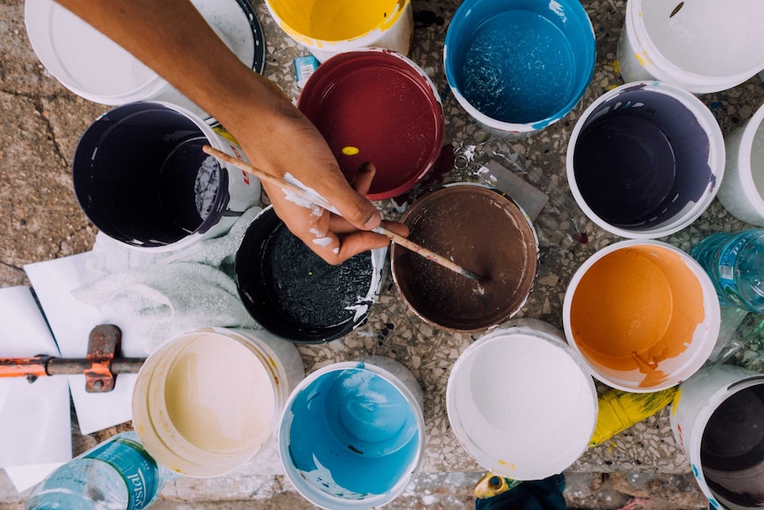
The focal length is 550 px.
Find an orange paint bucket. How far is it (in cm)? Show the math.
Pixel: (641, 315)
Edges: (570, 285), (712, 345)
Apparent size = √((712 − 570)² + (345 − 285)²) = 154 px
True size ≈ 15.8 cm
Depth = focal length × true size ÷ apparent size = 550 × 15.8 ÷ 154 = 56.4 cm
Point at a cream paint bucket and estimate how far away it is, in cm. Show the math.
Pixel: (214, 397)
Edges: (143, 443), (295, 348)
Apparent size = √((295 − 143)² + (443 − 348)²) = 179 px
True size ≈ 19.1 cm
Depth = focal length × true size ÷ apparent size = 550 × 19.1 ÷ 179 = 58.7 cm
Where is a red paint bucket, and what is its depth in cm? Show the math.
Pixel: (378, 116)
Edges: (328, 59), (425, 173)
Apparent size = √((425 − 328)² + (173 − 59)²) = 150 px
True size ≈ 15.3 cm
Depth = focal length × true size ÷ apparent size = 550 × 15.3 ÷ 150 = 56.1 cm
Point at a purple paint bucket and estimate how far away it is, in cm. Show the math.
Pixel: (644, 160)
Edges: (586, 213), (705, 106)
Apparent size = √((705 − 586)² + (213 − 106)²) = 160 px
True size ≈ 16.4 cm
Depth = focal length × true size ÷ apparent size = 550 × 16.4 ÷ 160 = 56.4 cm
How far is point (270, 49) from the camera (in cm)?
61.9
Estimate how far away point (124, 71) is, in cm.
56.0
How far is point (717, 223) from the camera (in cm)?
58.6
